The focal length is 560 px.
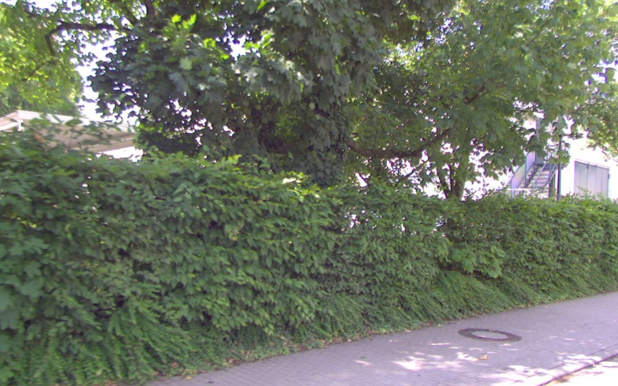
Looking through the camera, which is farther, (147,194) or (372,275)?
(372,275)

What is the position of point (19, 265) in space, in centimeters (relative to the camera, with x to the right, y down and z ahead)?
(-226, 54, 409)

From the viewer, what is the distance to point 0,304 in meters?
3.78

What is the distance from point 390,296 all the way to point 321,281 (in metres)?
1.14

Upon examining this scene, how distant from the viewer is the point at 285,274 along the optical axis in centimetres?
627

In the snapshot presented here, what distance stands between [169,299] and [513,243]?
23.1ft

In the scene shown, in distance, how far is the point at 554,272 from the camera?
38.1ft

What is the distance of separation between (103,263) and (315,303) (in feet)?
8.44

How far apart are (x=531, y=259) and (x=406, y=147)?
3386 mm

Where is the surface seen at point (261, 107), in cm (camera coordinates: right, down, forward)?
(-72, -123, 837)

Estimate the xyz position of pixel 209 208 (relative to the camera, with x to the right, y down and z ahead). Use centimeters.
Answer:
(-99, 15, 545)

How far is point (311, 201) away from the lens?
21.6ft

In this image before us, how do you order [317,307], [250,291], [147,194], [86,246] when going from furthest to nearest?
[317,307] > [250,291] > [147,194] > [86,246]

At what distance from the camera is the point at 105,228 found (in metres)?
4.72

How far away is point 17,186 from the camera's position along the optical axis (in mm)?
4069

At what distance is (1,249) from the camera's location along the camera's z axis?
389cm

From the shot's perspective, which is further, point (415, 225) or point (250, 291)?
point (415, 225)

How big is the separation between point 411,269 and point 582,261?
243 inches

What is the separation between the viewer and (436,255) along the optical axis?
8724mm

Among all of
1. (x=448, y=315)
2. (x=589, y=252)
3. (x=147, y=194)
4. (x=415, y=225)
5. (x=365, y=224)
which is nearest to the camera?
(x=147, y=194)

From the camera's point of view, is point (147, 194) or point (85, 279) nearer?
point (85, 279)

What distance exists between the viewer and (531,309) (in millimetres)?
9825

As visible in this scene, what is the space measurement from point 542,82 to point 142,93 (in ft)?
20.8
